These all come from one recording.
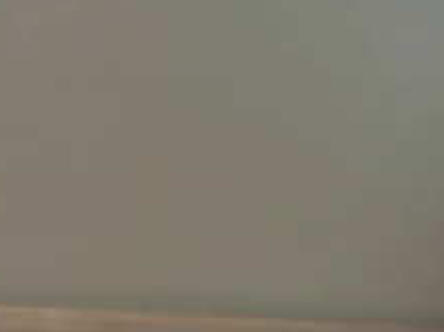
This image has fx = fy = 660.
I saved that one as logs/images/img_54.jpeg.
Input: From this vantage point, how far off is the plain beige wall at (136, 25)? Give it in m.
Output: About 0.601 meters from the camera.
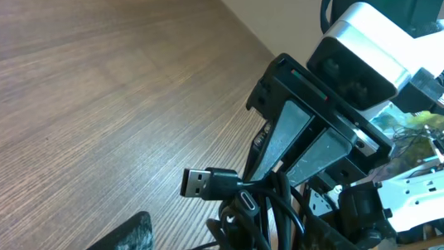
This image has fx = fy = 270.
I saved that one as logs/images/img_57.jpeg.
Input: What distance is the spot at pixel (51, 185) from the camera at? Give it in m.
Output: 0.297 meters, roughly.
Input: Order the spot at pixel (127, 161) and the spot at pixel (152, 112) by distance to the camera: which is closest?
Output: The spot at pixel (127, 161) is closer.
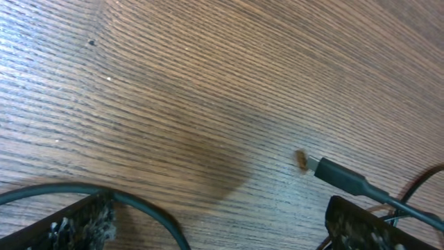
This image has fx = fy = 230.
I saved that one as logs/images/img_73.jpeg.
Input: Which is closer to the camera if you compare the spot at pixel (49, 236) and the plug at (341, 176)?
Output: The spot at pixel (49, 236), I think.
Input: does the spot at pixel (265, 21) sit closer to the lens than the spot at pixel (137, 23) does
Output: No
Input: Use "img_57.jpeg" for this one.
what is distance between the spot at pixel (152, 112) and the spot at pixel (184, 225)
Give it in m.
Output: I'd say 0.185 meters.
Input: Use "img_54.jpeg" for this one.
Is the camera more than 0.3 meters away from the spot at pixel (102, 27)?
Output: Yes
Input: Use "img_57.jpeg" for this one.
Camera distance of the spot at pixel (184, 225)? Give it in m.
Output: Looks like 0.365 meters.
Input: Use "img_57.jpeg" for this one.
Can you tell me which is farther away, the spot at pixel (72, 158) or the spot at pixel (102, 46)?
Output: The spot at pixel (102, 46) is deeper.
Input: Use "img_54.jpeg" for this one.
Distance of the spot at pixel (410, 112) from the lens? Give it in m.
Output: The depth is 0.724 meters.
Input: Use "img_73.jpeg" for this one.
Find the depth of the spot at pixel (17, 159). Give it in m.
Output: Maybe 0.088 meters.
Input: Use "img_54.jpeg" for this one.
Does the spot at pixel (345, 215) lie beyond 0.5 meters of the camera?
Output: Yes
